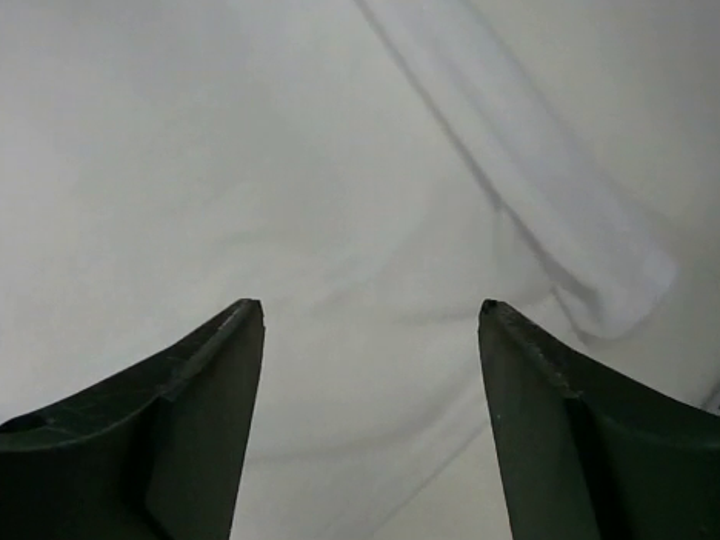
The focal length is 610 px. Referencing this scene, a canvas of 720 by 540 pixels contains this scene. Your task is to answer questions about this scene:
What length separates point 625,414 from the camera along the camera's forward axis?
76mm

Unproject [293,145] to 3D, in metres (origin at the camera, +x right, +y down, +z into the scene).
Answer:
(-0.032, -0.059, 0.286)

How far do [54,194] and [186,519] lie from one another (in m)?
0.234

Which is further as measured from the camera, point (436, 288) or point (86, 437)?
point (436, 288)

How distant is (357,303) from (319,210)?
5.0 cm

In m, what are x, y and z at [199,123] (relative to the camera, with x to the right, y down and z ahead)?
(-0.075, -0.068, 0.280)

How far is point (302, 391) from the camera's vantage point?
0.306 meters

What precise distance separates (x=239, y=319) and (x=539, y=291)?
21.6cm

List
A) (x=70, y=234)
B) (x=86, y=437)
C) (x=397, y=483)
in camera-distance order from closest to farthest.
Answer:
(x=86, y=437)
(x=70, y=234)
(x=397, y=483)

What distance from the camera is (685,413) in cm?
7.8

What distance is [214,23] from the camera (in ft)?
0.899

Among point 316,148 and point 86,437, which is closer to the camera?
point 86,437

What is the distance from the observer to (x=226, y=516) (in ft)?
0.358

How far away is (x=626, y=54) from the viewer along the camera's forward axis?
29.7 centimetres

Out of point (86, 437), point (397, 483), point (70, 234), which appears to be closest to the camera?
point (86, 437)

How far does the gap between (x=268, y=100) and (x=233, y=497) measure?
0.207 metres

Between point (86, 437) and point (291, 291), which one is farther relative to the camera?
point (291, 291)

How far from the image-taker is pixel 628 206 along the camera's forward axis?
1.012ft

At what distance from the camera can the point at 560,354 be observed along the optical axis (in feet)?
0.339

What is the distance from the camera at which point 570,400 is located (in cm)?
8.2

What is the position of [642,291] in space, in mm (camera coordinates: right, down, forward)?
(149, 11, 317)

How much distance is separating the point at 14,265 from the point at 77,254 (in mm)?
29

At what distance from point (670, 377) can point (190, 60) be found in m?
0.295
